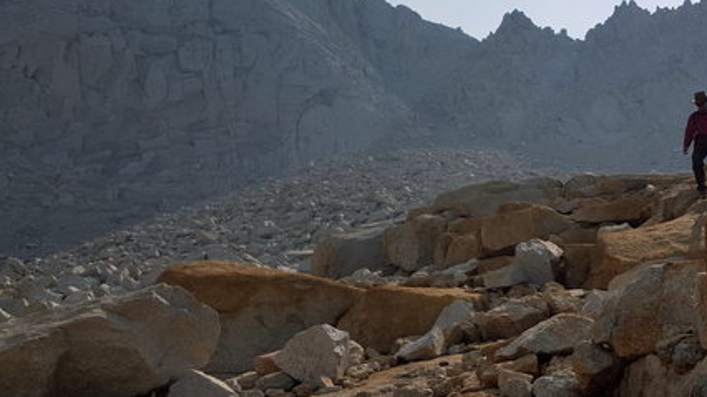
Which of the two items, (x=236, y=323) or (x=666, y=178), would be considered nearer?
(x=236, y=323)

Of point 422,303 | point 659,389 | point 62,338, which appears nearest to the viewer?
point 659,389

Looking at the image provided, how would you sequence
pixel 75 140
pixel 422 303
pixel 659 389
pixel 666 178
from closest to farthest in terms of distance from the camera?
pixel 659 389, pixel 422 303, pixel 666 178, pixel 75 140

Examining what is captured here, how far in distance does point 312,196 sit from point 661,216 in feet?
113

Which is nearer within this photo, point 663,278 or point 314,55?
point 663,278

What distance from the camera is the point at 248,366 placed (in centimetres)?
789

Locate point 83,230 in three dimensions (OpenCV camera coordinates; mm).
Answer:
(-15086, 1664, 47623)

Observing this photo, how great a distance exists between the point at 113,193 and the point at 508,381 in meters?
50.8

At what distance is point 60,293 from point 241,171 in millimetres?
37878

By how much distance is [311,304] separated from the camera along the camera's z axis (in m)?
8.29

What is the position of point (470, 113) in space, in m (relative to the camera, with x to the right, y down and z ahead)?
(10.60, -7.65, 69.44)

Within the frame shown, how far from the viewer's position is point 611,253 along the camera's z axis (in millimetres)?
8096

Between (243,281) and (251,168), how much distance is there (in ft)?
165

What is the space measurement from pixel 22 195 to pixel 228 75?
16975 millimetres

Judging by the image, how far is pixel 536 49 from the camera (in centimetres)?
7436

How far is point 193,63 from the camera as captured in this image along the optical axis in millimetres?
60128

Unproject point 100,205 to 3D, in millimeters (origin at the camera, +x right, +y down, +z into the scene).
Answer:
(-15416, 276, 51567)

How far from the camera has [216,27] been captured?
203 feet

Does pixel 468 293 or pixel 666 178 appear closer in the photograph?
pixel 468 293

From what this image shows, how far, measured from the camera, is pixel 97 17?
58501 millimetres

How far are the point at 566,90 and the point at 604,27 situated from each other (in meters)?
9.11

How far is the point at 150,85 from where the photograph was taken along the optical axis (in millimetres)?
58671

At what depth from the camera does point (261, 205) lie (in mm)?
45107
